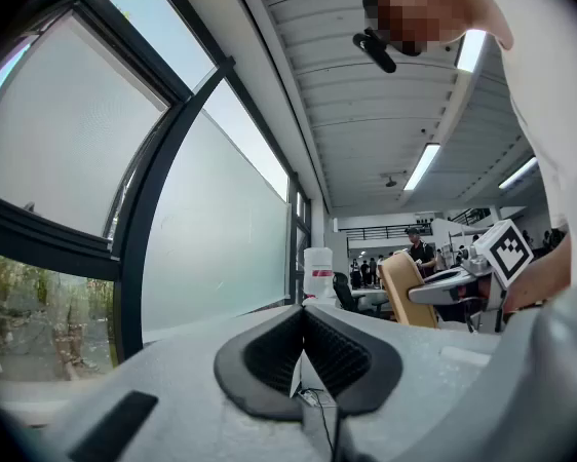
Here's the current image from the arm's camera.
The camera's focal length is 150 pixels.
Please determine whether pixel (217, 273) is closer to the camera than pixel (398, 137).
yes
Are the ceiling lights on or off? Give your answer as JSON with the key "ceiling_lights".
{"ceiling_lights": "on"}
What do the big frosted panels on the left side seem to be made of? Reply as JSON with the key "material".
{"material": "glass"}
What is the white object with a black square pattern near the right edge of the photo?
A fiducial marker cube
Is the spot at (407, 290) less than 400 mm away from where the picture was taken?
yes
